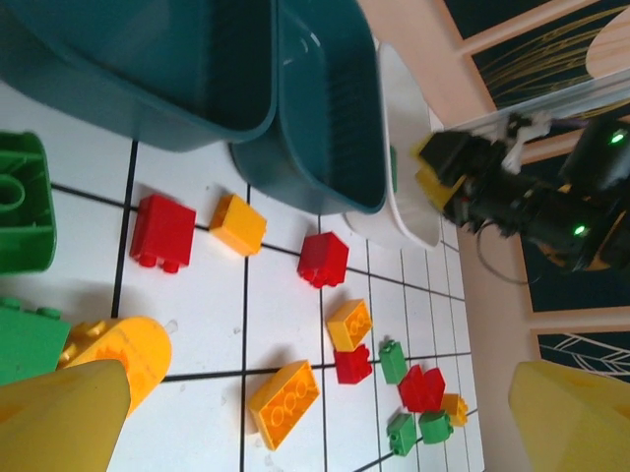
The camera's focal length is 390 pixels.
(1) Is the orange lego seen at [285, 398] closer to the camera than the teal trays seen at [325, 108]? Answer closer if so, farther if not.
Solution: closer
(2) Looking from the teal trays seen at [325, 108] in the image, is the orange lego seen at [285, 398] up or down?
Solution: down
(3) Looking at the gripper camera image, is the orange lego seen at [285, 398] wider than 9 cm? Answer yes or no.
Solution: no
